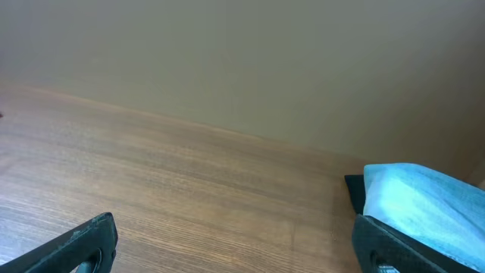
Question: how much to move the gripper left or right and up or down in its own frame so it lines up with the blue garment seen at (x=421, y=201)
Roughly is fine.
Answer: Go 250 millimetres to the right and 151 millimetres down.

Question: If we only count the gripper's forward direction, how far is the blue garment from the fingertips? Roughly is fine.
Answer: Close to 199 millimetres.

